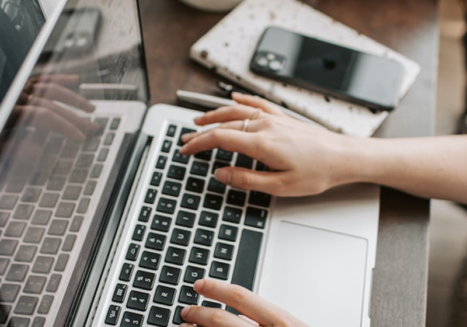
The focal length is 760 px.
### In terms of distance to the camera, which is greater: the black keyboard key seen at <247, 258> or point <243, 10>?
point <243, 10>

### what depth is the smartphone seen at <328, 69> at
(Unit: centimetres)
75.8 centimetres

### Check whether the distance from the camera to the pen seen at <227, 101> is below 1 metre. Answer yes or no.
yes

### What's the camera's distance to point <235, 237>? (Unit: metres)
0.657 metres

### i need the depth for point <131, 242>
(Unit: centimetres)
64.4 centimetres

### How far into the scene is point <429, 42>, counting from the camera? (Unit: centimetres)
82.3 centimetres

